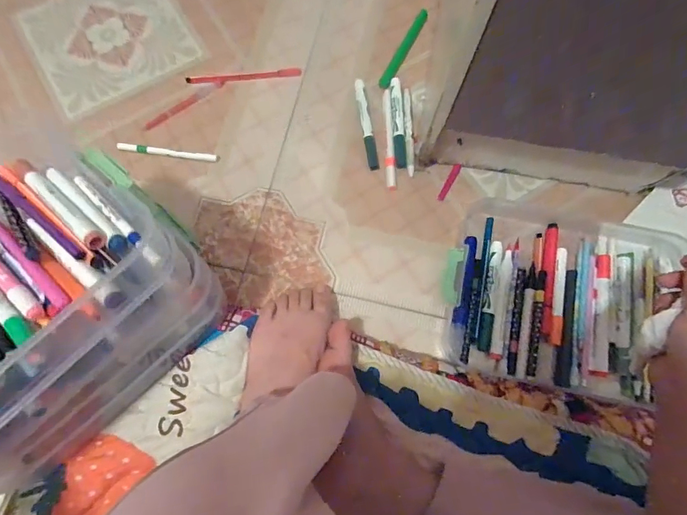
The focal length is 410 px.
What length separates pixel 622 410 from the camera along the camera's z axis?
44.3 centimetres

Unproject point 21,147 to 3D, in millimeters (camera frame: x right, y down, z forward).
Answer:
(-451, -154, 580)

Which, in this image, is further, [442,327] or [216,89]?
[216,89]

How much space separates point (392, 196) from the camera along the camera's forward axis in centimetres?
55.8

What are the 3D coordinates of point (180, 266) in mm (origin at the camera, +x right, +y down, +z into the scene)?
(-141, 8, 353)

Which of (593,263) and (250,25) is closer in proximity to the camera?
(593,263)

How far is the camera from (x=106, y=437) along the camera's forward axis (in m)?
0.416

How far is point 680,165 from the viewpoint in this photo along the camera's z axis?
1.642ft

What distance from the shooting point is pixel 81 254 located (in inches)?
12.55

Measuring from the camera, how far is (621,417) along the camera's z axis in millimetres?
436

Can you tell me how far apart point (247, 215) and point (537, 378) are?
414 millimetres

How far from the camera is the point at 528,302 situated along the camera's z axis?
1.652 feet

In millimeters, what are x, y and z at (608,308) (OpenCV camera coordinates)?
(325, 63, 504)

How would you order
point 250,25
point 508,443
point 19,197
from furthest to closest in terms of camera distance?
point 250,25 → point 508,443 → point 19,197

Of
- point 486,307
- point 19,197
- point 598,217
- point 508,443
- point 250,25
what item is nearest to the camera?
point 19,197

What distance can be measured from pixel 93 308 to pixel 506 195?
0.497m

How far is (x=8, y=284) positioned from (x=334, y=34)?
548 mm

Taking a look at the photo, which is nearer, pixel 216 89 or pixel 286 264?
pixel 286 264

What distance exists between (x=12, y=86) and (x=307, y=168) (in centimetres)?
45.8

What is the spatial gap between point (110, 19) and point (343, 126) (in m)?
0.414

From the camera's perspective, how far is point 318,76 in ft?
1.998

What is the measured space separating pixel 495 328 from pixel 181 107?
1.733 ft

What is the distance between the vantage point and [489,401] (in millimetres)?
428
